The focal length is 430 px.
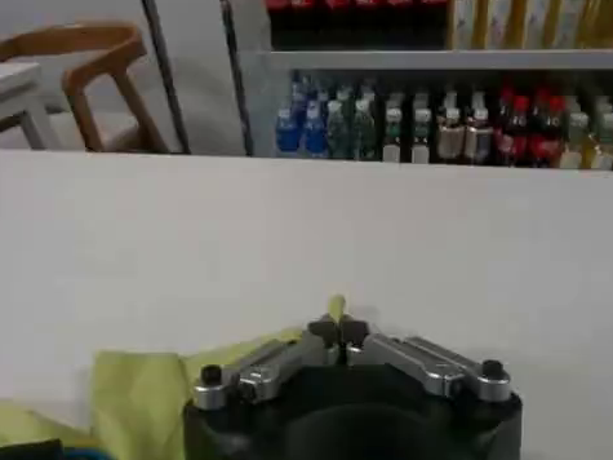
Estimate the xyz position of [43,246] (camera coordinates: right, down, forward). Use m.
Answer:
(-0.190, 0.012, 0.316)

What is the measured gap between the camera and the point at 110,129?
1.460 m

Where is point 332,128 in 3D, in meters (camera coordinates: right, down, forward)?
(0.069, -0.264, 1.122)

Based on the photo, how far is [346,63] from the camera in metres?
1.020

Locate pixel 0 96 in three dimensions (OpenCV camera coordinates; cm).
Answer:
(-56.8, -24.8, 82.1)

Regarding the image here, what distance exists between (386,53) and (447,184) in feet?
2.450

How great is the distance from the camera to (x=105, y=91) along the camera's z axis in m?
1.929

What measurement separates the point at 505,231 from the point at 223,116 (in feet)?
5.662

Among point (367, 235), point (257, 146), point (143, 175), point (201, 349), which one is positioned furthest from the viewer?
point (257, 146)

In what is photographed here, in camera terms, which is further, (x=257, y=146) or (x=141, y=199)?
(x=257, y=146)

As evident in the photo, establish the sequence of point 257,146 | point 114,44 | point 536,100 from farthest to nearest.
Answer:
point 114,44
point 257,146
point 536,100

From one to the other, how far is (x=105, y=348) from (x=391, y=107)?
1.019m

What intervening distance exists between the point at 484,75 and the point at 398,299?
1106 mm

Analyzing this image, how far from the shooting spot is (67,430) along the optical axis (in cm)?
18.8

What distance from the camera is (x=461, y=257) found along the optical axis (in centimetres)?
26.0

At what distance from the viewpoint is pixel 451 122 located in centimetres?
102.9

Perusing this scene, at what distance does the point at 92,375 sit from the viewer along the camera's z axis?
0.209m

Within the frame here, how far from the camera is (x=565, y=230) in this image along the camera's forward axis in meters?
0.272

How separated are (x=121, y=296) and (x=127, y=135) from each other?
4.321 feet

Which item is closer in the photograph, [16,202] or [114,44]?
[16,202]

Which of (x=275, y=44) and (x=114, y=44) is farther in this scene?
(x=114, y=44)

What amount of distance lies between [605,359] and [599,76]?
1.144m

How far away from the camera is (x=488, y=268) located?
0.250 m
